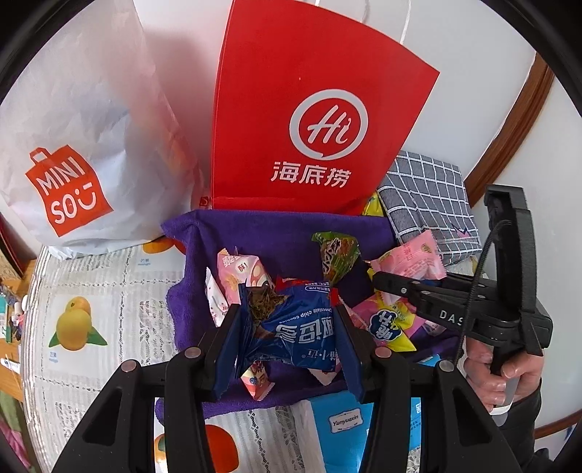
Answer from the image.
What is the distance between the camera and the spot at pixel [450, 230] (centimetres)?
35.0 centimetres

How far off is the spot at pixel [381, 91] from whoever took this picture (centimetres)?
16.6 centimetres

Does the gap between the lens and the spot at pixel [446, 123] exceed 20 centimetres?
yes

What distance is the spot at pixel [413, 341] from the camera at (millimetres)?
231 millimetres

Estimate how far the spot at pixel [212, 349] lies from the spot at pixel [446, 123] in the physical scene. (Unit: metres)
0.544 metres

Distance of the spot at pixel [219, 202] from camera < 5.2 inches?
no

